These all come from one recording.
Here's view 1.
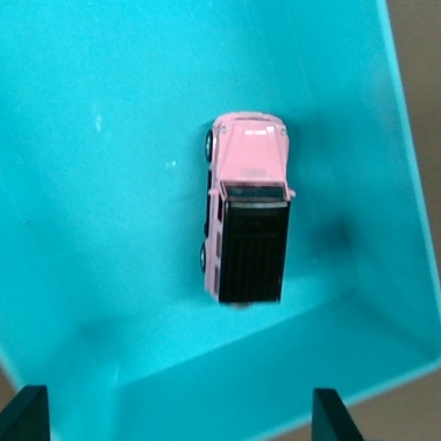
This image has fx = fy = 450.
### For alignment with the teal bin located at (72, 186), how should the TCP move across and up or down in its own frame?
left by 83 mm / up by 75 mm

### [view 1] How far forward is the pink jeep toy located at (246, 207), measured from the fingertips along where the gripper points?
115 mm

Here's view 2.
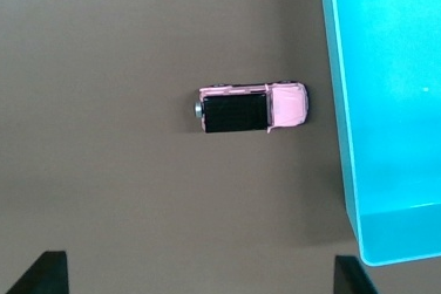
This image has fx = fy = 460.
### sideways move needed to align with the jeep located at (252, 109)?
right by 34 mm

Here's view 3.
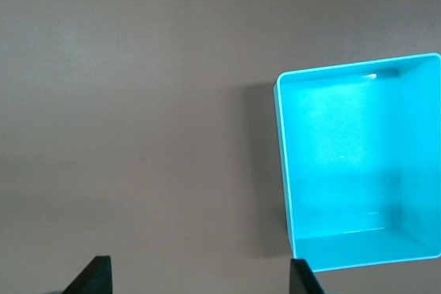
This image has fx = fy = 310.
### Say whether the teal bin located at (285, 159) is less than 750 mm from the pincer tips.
yes

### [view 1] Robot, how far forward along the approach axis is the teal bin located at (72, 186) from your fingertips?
150 mm

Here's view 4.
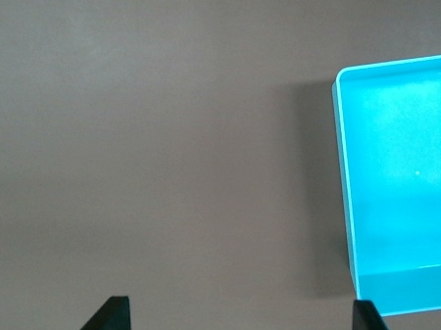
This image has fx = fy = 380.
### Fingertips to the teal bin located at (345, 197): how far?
383 mm

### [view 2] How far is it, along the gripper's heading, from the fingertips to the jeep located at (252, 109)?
347 mm

